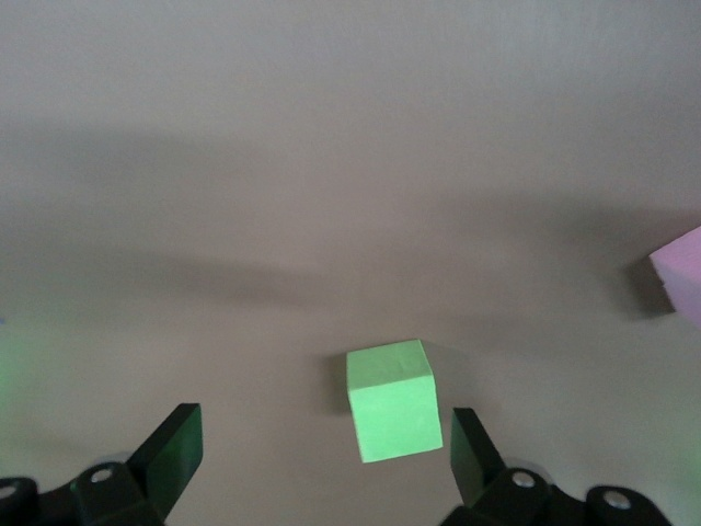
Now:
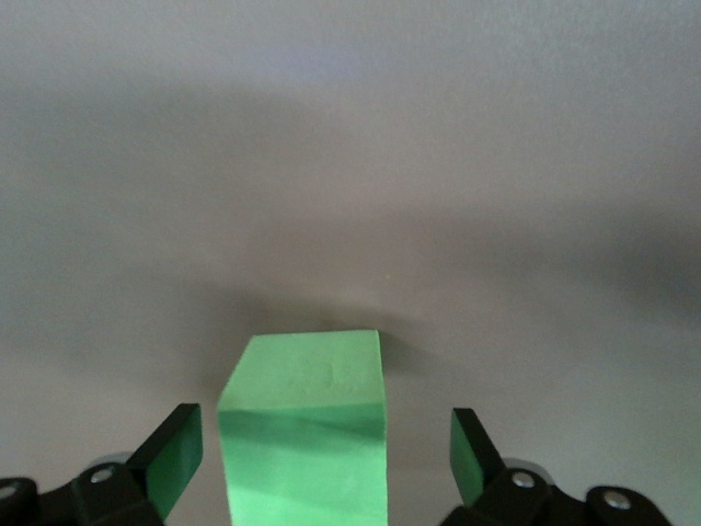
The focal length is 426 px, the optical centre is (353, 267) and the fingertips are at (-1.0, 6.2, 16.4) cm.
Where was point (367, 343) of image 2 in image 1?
[415, 347]
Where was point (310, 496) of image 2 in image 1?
[403, 430]
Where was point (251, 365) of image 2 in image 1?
[355, 368]
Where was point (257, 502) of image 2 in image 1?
[374, 437]
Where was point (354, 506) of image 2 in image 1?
[423, 434]
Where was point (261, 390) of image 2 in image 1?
[366, 380]
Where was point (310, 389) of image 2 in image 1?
[392, 375]
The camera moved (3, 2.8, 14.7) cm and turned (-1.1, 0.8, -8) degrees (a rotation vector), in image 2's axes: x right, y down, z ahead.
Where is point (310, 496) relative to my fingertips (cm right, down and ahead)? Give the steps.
In image 1: (403, 430)
Lens distortion: small
With the camera's turn undone = (403, 430) rotated by (1.1, -0.8, 8) degrees = (374, 425)
Shift in y = 425 − 496 = -71 px
Pixels from centre = 425 − 267 = 158 px
Depth = (focal length × move down − pixels from centre × move ahead) / shift = (426 × 2.8 − 158 × 14.7) / (-71) = (1192.8 − 2322.6) / (-71) = -1129.8 / (-71) = 15.9 cm
Right of the camera = (x − centre x) × depth / focal length = (310 − 353) × 15.9 / 426 = -1.6 cm
Down from the camera = (y − centre y) × depth / focal length = (496 − 267) × 15.9 / 426 = 8.5 cm
From the fingertips = (right, down, depth) − fingertips = (-1.6, 8.5, 15.9) − (-1.0, 6.2, 16.4) = (-0.6, 2.3, -0.5) cm
Would closing now pinch that exact spot? no
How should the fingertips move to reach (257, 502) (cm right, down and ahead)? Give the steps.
In image 1: (374, 437)
Lens distortion: small
With the camera's turn undone = (374, 437) rotated by (1.1, -0.8, 8) degrees = (345, 428)
Shift in x = 345 − 257 = 88 px
Pixels from centre = 345 − 353 = -8 px
Depth = (focal length × move right − pixels from centre × move ahead) / shift = (426 × 3 − (-8) × 14.7) / 88 = (1278 − (-117.6)) / 88 = 1395.6 / 88 = 15.9 cm
Right of the camera = (x − centre x) × depth / focal length = (257 − 353) × 15.9 / 426 = -3.6 cm
Down from the camera = (y − centre y) × depth / focal length = (502 − 267) × 15.9 / 426 = 8.8 cm
From the fingertips = (right, down, depth) − fingertips = (-3.6, 8.8, 15.9) − (-1.0, 6.2, 16.4) = (-2.6, 2.6, -0.5) cm
Would closing now pinch that exact spot? no
